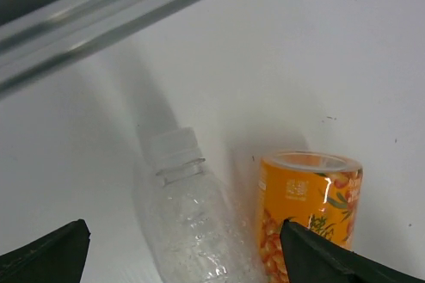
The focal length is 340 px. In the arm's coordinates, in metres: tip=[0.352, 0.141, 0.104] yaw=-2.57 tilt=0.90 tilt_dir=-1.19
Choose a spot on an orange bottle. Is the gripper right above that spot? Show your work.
Orange bottle: pixel (309, 199)
Going straight down, the gripper lands at: (164, 217)
Offset right in the image ~ 0.078 m
Offset up in the image ~ 0.010 m
Image right, in the arm's axes = (cos(yaw), sin(yaw)) = (cos(-2.57), sin(-2.57)) = (-0.841, -0.541)
Image up, in the arm's axes = (-sin(yaw), cos(yaw)) = (0.541, -0.841)
Move = offset right * image right + offset up * image up = 0.078 * (-0.841, -0.541) + 0.010 * (0.541, -0.841) = (-0.060, -0.051) m
Goal = tip + move = (0.352, 0.141) + (-0.060, -0.051) = (0.292, 0.090) m
Distance to move = sqrt((-0.060)**2 + (-0.051)**2) = 0.079 m
Lined up (within 0.02 m)? 0.079 >= 0.02, so no
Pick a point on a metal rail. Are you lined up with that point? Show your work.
Metal rail: pixel (58, 35)
Going straight down, the gripper lands at: (164, 217)
Offset right in the image ~ -0.068 m
Offset up in the image ~ 0.128 m
Image right, in the arm's axes = (cos(yaw), sin(yaw)) = (cos(-2.57), sin(-2.57)) = (-0.841, -0.541)
Image up, in the arm's axes = (-sin(yaw), cos(yaw)) = (0.541, -0.841)
Move = offset right * image right + offset up * image up = -0.068 * (-0.841, -0.541) + 0.128 * (0.541, -0.841) = (0.126, -0.071) m
Goal = tip + move = (0.352, 0.141) + (0.126, -0.071) = (0.478, 0.070) m
Distance to move = sqrt(0.126**2 + (-0.071)**2) = 0.145 m
Lined up (within 0.02 m)? 0.145 >= 0.02, so no
